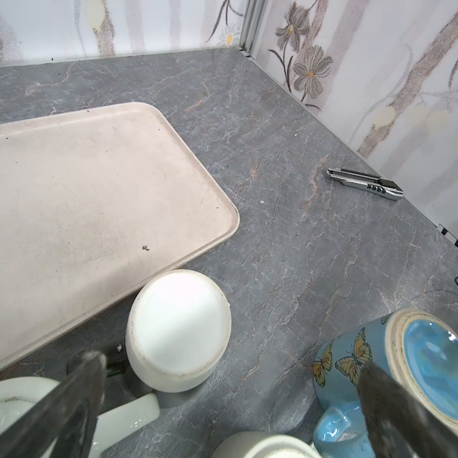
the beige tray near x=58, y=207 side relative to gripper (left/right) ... Left
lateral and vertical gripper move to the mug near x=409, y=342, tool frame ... Right 136 millimeters and down 71 millimeters
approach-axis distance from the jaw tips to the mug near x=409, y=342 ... 72 millimeters
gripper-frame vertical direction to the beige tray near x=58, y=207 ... Down
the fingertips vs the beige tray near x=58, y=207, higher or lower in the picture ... Lower
